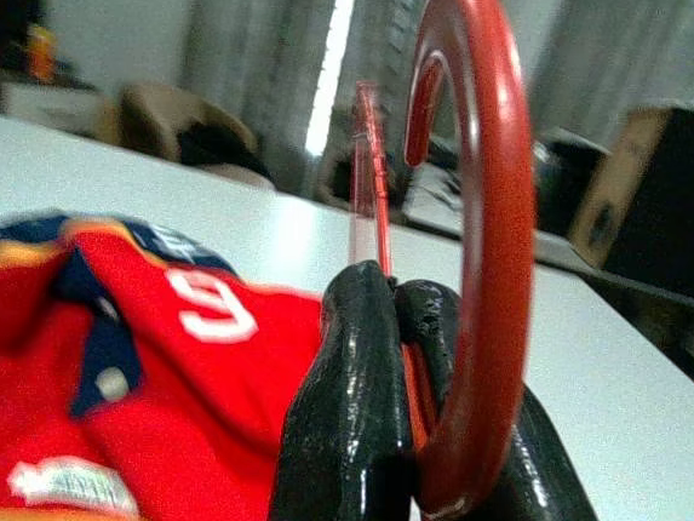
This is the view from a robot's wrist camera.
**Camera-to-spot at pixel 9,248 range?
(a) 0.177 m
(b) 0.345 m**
b

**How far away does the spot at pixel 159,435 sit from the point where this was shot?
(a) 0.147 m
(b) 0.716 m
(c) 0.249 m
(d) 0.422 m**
c

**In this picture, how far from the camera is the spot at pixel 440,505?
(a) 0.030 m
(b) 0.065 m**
b

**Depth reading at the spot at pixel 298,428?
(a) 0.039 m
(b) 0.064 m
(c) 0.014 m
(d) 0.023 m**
b

